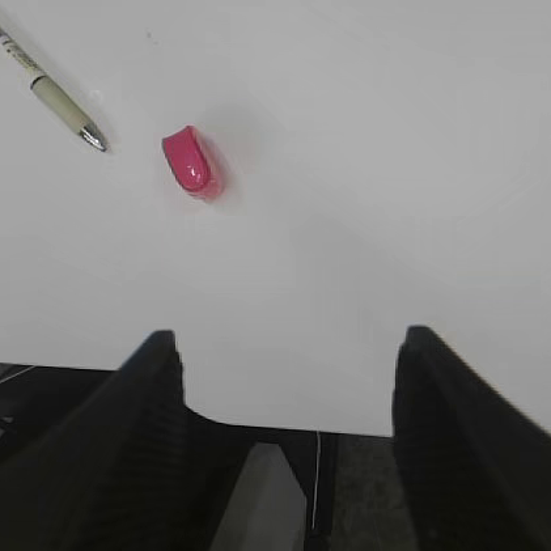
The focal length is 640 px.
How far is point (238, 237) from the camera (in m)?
0.363
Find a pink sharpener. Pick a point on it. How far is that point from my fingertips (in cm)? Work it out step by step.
Where the fingertips would meet: pixel (285, 347), depth ~ 12.1 cm
Pink sharpener: pixel (191, 161), depth ~ 33.1 cm
Forward = object depth - fingertip depth = 33.1 - 12.1 = 21.0 cm
Right of the fingertips ~ -5.0 cm
Down from the fingertips ~ -5.2 cm
Total distance = sqrt(forward**2 + right**2 + down**2) = sqrt(21.0**2 + (-5.0)**2 + (-5.2)**2) = 22.2 cm
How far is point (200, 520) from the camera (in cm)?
72.7
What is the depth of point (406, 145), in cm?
35.8
